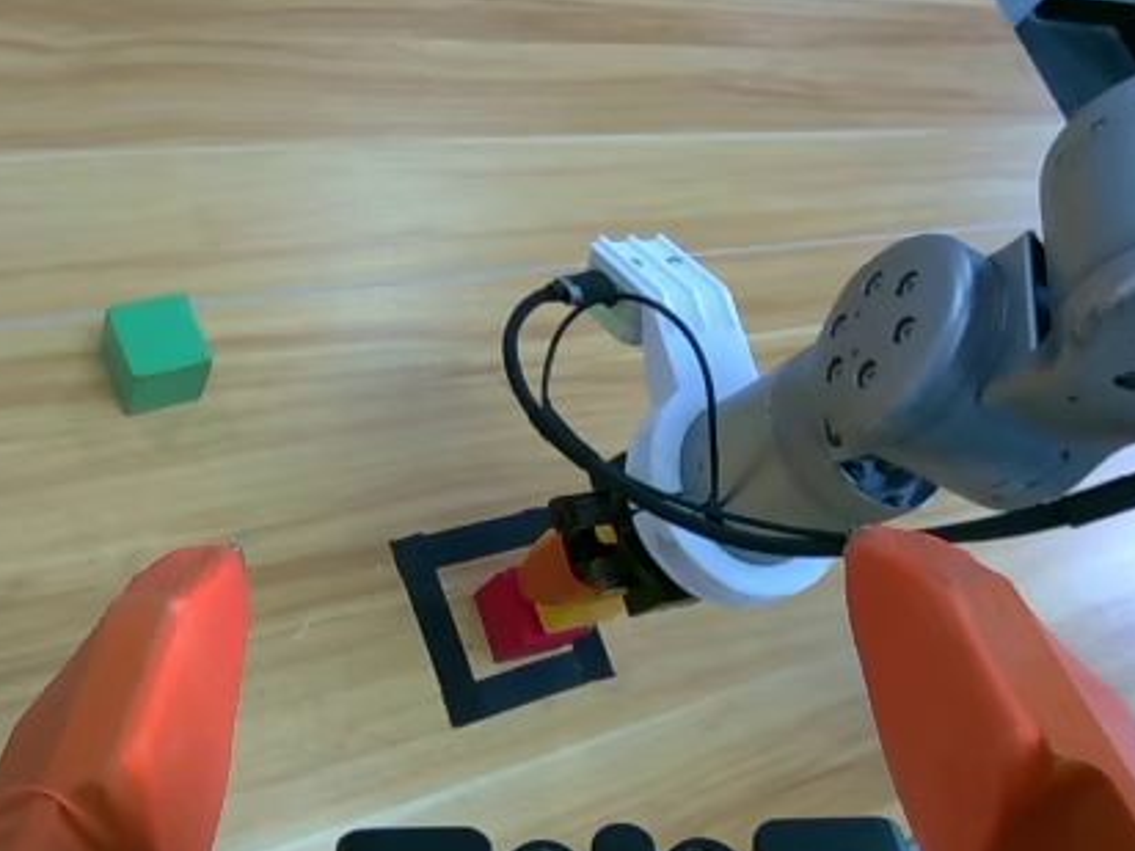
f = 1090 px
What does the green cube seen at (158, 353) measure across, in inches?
2.0 in.
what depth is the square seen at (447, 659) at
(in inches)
22.0 in.
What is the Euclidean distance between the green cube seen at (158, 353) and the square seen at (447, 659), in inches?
8.2 in.
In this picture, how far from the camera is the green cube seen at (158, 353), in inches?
20.3 in.
